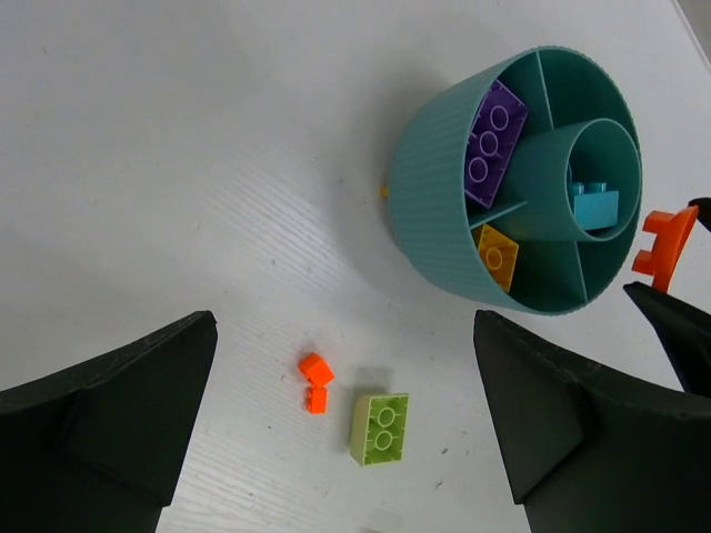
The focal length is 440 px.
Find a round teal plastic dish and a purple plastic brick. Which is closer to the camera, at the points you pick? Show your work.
Round teal plastic dish: at (579, 127), depth ≈ 21.5 cm
Purple plastic brick: at (502, 113), depth ≈ 23.9 cm
Compare the depths: 21.5 < 23.9
Closer to the camera: round teal plastic dish
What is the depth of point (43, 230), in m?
0.21
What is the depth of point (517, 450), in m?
0.11
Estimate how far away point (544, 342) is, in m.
0.11
